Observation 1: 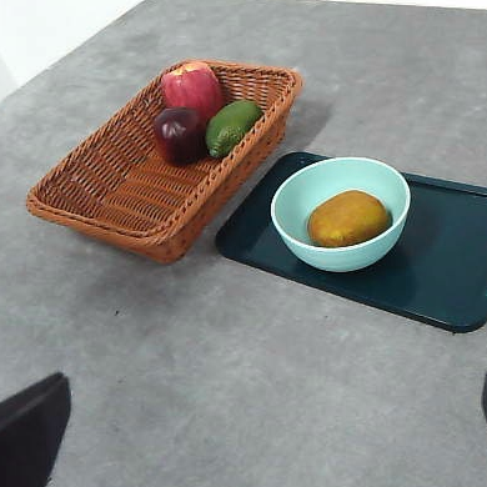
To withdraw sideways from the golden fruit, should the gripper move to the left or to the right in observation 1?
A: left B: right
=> A
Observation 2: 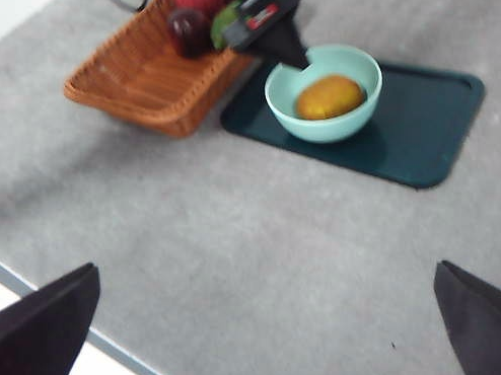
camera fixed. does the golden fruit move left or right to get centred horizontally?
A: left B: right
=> A
